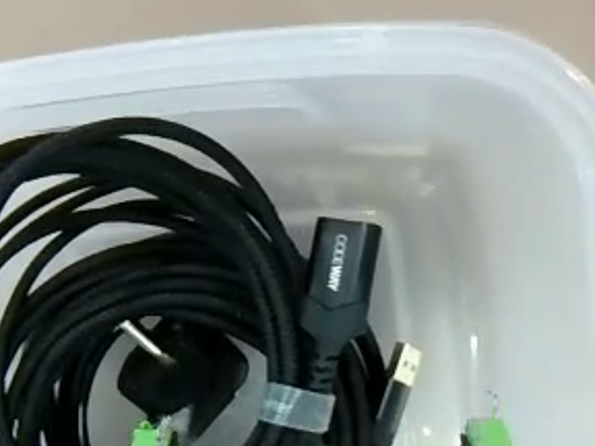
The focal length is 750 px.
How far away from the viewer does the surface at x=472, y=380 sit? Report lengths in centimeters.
about 24.9 cm
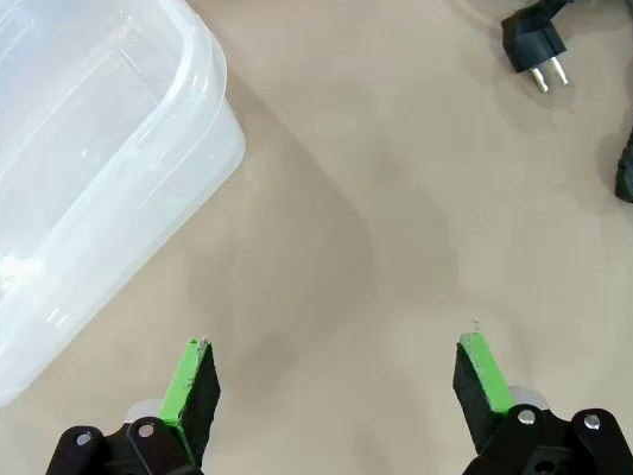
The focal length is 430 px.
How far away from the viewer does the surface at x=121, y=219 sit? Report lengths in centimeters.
about 17.1 cm
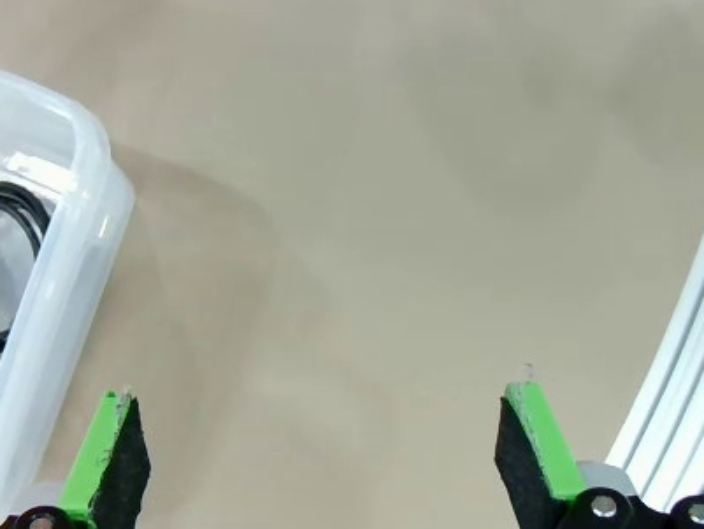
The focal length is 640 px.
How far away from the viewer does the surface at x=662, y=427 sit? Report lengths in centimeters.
about 52.4 cm
